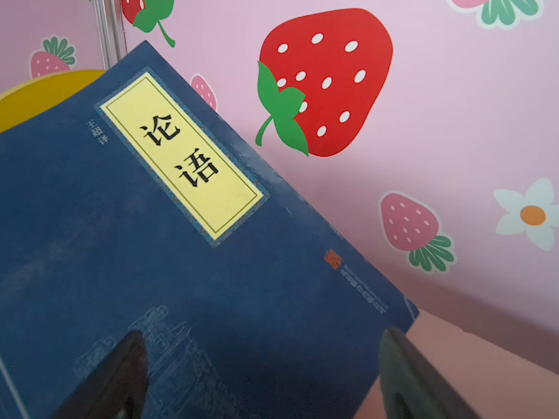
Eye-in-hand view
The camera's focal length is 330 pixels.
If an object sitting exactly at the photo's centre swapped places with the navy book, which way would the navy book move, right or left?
right
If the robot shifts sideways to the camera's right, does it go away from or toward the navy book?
away from
